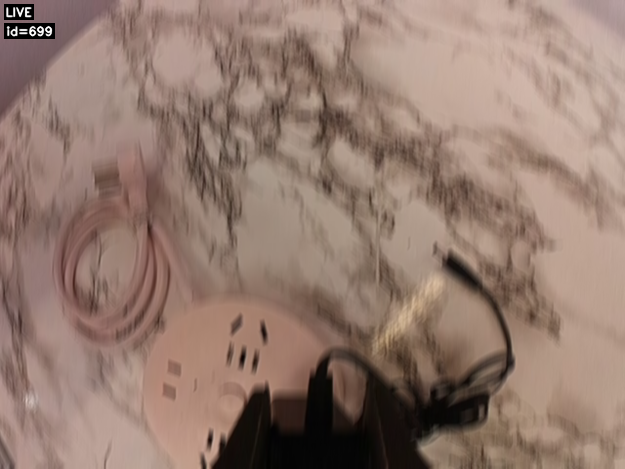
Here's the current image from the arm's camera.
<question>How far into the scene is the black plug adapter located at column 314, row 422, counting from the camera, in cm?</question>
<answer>Approximately 8.2 centimetres</answer>
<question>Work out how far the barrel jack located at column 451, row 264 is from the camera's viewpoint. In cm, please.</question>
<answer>Approximately 16.9 centimetres</answer>
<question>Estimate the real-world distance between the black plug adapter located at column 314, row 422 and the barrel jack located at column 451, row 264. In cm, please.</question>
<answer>Approximately 12.0 centimetres</answer>
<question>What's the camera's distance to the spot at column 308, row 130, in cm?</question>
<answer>Approximately 21.0 centimetres</answer>
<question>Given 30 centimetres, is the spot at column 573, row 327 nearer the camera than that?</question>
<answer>Yep</answer>
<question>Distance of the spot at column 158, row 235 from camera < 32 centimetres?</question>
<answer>Yep</answer>
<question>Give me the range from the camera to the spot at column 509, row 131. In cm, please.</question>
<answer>Approximately 19.1 centimetres</answer>
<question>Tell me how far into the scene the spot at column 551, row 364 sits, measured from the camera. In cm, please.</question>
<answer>Approximately 14.6 centimetres</answer>
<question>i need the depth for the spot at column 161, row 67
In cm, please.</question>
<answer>Approximately 25.3 centimetres</answer>
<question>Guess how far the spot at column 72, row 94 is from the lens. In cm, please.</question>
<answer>Approximately 26.8 centimetres</answer>
